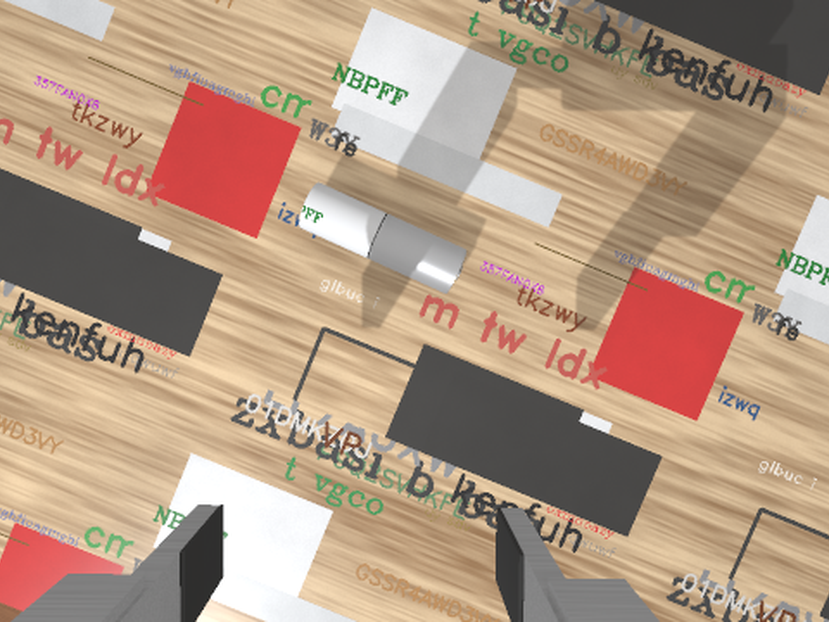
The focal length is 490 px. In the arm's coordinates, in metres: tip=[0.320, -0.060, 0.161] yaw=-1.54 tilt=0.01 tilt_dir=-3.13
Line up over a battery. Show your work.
Battery: pixel (382, 237)
Going straight down, the gripper lands at: (371, 459)
Offset right in the picture ≈ 0.005 m
Offset up in the picture ≈ 0.099 m
Picture right, in the arm's axes = (cos(yaw), sin(yaw)) = (cos(-1.54), sin(-1.54)) = (0.031, -1.000)
Picture up, in the arm's axes = (-sin(yaw), cos(yaw)) = (1.000, 0.031)
Move = offset right × picture right + offset up × picture up = 0.005 × (0.031, -1.000) + 0.099 × (1.000, 0.031) = (0.099, -0.002) m
Goal = tip + move = (0.320, -0.060) + (0.099, -0.002) = (0.419, -0.062) m
Length of the move = √(0.099² + (-0.002)²) = 0.099 m
Lined up before the move (within 0.02 m)? 0.099 ≥ 0.02, so no
